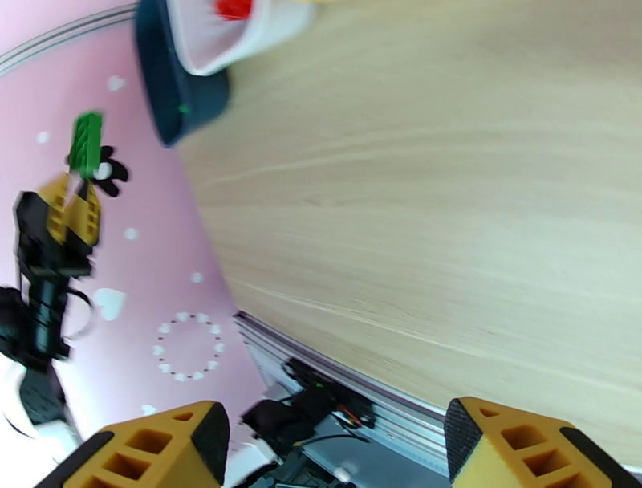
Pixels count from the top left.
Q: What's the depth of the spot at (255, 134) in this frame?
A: 35.6 centimeters
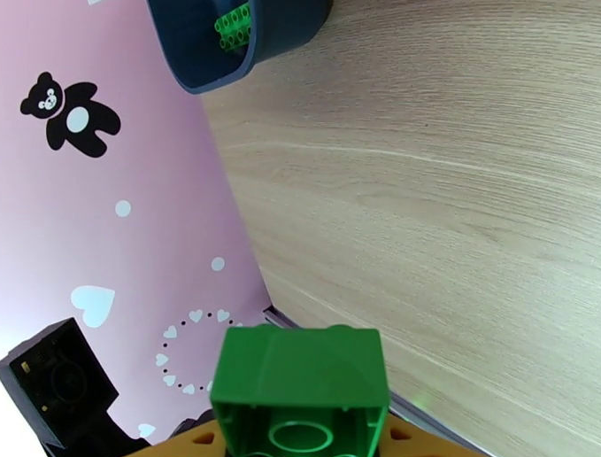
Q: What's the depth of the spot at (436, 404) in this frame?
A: 32.0 centimeters
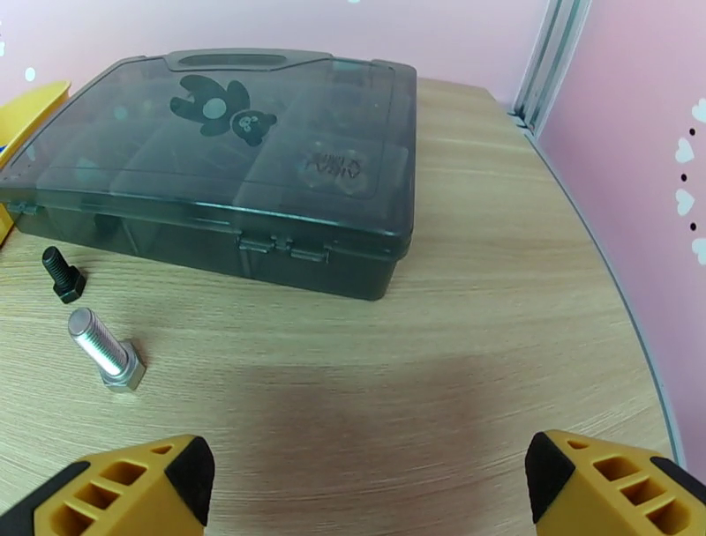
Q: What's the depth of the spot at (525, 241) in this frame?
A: 24.7 centimeters
